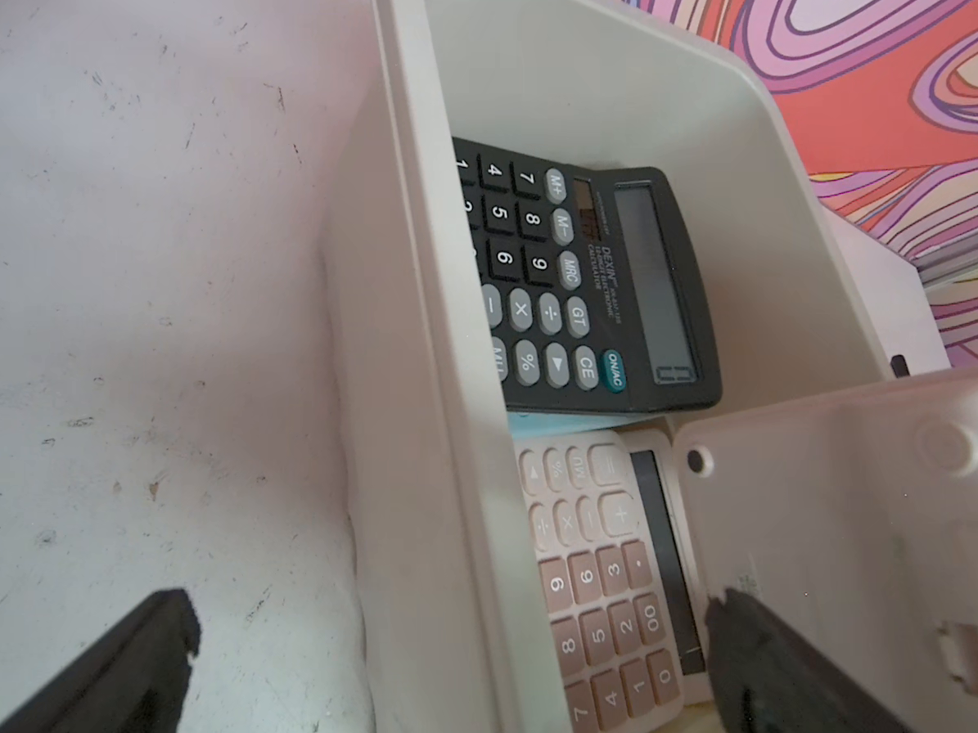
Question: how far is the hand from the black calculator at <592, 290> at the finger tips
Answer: 17.8 centimeters.

